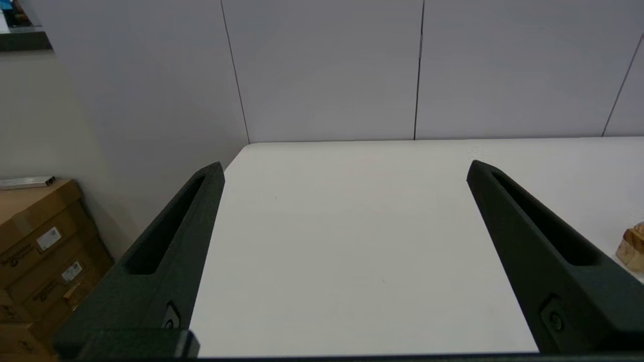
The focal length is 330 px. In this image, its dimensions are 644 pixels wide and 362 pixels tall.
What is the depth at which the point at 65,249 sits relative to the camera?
97.6 centimetres

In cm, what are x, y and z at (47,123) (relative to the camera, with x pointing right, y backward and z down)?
(-78.5, -90.3, -17.4)

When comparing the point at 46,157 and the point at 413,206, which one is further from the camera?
the point at 46,157

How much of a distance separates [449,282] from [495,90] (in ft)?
1.569

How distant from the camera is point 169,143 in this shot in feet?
2.717

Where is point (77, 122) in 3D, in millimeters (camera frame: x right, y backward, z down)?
(-690, -891, -175)

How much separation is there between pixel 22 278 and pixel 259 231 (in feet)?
2.687

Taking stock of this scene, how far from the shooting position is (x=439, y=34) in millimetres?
633

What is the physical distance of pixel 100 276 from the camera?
3.634 ft

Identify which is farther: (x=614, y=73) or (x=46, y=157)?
(x=46, y=157)

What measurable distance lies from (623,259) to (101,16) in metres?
0.985

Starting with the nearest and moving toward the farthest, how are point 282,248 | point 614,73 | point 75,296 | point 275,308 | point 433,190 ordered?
point 275,308
point 282,248
point 433,190
point 614,73
point 75,296

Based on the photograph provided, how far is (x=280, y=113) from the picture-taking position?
757 mm

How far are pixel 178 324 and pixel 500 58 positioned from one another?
744 millimetres

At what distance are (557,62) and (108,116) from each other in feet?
3.352

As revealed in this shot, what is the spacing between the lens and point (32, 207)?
87.7 cm

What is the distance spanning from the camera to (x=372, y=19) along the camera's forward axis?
631mm

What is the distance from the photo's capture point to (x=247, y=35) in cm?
67.0

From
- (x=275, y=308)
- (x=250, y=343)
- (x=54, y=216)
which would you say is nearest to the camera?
(x=250, y=343)

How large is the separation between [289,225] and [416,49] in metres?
0.438

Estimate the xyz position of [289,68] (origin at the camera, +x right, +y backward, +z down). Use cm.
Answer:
(-8.0, -69.8, -25.3)

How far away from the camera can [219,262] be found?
443 mm

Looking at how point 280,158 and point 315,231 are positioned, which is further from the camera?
point 280,158
